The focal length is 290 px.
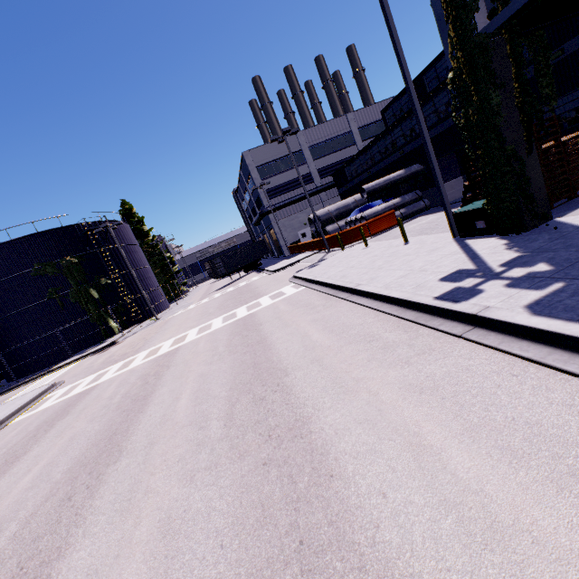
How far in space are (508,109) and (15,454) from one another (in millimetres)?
16764

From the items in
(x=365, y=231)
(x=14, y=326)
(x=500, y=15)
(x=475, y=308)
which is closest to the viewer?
(x=475, y=308)

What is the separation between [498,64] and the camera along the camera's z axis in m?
7.35

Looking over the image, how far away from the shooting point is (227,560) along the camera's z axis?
115 inches

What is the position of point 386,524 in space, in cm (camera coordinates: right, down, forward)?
(89, 215, 265)

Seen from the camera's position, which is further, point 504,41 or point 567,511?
point 504,41

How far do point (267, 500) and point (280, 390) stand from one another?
242 centimetres

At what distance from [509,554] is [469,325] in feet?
11.9

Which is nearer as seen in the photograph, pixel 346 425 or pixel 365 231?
pixel 346 425

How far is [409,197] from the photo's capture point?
80.0ft

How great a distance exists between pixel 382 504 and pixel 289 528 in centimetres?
99

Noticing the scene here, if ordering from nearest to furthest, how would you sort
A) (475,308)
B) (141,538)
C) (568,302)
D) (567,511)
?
1. (567,511)
2. (141,538)
3. (568,302)
4. (475,308)

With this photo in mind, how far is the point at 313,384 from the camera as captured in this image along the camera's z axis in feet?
18.0

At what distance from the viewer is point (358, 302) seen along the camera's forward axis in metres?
8.78

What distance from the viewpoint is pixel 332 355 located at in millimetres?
6281

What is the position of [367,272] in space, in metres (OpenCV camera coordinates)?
(3.00, -0.64, 11.10)

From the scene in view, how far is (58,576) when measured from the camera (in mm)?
3602

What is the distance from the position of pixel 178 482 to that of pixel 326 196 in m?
41.4

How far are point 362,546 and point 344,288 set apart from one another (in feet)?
27.9

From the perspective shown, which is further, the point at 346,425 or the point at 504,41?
the point at 504,41

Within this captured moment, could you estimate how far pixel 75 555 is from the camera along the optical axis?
3.81m

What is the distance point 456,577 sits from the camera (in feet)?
6.93

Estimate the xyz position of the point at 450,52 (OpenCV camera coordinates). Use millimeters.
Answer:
(4345, -6365, 7789)
